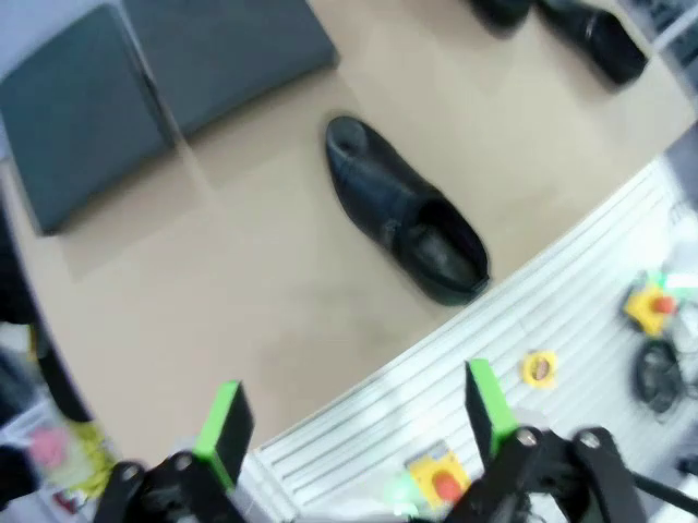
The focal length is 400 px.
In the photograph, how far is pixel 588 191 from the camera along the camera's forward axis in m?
0.508

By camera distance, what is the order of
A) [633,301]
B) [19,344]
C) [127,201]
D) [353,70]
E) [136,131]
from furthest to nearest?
1. [19,344]
2. [633,301]
3. [353,70]
4. [127,201]
5. [136,131]

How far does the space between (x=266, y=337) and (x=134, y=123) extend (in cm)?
30.2

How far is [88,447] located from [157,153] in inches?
52.58

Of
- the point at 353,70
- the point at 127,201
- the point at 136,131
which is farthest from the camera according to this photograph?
the point at 353,70

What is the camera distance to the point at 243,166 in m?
0.475

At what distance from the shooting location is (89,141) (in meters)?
0.388

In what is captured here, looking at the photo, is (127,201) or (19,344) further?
(19,344)

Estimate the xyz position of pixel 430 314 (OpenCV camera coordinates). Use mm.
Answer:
(95, 57, 472)

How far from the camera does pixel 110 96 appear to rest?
38.6cm

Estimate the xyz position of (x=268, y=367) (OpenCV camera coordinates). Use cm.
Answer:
(-9.8, 11.9, 45.4)

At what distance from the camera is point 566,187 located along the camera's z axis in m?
0.505

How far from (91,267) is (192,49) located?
1.011 ft

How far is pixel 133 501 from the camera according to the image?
87mm

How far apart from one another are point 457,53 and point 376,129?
0.617 ft

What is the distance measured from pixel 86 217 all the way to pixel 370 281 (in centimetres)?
39.2

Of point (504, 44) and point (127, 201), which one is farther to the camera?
point (504, 44)

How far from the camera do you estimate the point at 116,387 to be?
1.432 ft

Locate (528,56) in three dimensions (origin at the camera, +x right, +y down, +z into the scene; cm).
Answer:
(28.3, -33.9, 52.8)

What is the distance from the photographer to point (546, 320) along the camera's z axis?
626 millimetres

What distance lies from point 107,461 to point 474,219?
4.865 feet

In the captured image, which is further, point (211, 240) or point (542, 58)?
point (542, 58)

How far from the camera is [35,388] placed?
1098 mm
